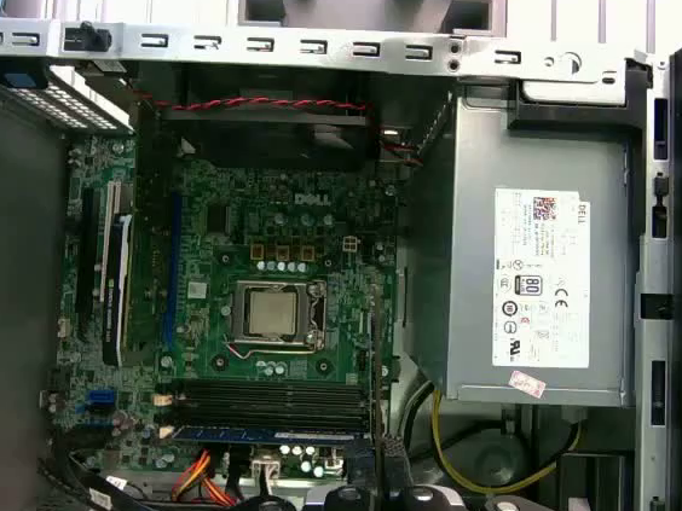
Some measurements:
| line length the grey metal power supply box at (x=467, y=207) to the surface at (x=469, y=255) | 21 millimeters. |
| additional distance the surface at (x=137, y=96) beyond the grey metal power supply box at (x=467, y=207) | 61 millimeters. |
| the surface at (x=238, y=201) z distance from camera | 353 millimeters. |
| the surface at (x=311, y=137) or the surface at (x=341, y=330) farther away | The surface at (x=341, y=330). |
